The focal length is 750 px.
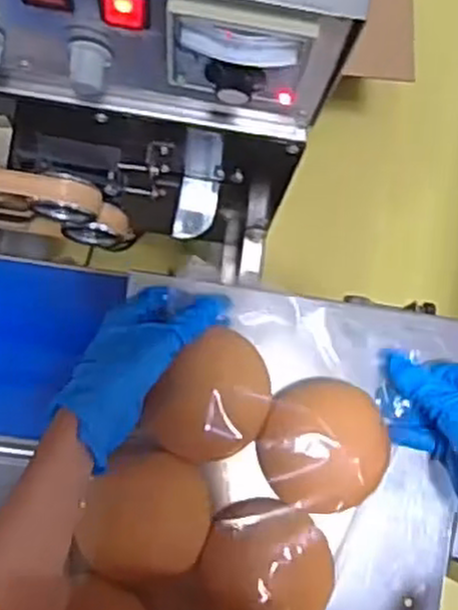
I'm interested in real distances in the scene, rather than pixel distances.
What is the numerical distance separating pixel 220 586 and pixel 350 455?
0.138 meters

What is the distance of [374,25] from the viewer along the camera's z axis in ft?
3.680

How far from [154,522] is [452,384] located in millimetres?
243

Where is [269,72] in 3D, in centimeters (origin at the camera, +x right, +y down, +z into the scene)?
(2.2, -12.0, 41.2)

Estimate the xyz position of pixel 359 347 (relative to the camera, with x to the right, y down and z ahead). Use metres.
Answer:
(0.103, 0.034, 0.586)

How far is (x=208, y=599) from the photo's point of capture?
54.0cm

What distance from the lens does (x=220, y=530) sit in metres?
0.548

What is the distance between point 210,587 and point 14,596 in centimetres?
18.2

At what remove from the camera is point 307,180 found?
1.448 meters

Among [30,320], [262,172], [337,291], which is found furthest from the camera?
[337,291]

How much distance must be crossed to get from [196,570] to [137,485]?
0.256ft

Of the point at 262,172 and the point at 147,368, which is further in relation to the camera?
the point at 262,172

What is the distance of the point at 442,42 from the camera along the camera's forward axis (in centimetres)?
143.6

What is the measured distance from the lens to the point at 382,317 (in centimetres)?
59.4

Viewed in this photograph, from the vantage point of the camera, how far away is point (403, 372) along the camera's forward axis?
56.0 centimetres

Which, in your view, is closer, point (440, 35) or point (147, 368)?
point (147, 368)

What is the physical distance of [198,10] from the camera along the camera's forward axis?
369mm

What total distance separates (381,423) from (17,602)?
0.291m

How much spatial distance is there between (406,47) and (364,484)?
2.462ft

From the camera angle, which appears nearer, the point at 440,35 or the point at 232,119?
the point at 232,119

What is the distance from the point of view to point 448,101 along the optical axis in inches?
56.76

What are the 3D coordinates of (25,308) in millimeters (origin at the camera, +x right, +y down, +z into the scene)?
(-250, 7, 943)

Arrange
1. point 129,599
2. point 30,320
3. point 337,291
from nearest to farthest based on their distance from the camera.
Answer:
1. point 129,599
2. point 30,320
3. point 337,291
